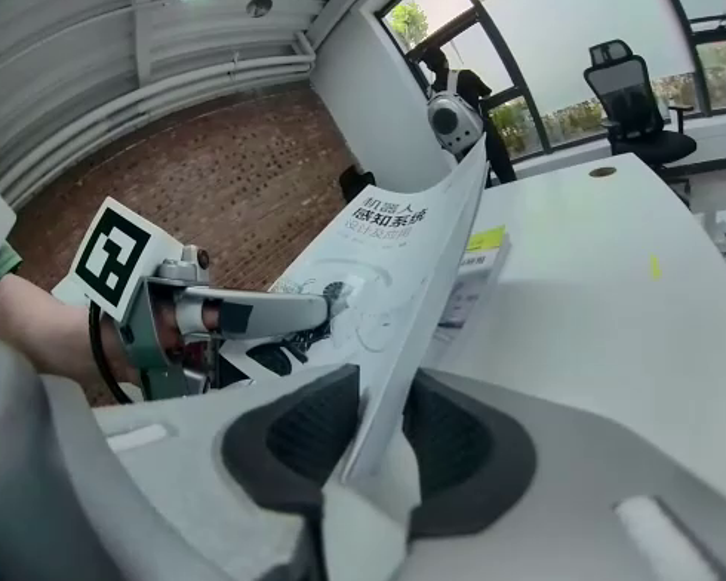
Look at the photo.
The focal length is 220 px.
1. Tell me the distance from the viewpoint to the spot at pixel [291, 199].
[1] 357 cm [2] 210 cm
2
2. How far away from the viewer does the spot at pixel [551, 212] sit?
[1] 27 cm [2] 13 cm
1
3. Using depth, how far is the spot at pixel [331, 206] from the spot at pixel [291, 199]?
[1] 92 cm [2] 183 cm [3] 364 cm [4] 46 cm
4
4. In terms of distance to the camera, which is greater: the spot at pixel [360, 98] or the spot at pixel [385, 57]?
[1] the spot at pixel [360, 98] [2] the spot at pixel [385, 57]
1
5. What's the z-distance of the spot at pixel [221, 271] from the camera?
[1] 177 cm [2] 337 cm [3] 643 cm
1
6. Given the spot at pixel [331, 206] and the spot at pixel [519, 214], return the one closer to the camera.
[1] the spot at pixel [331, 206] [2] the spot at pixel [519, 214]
2
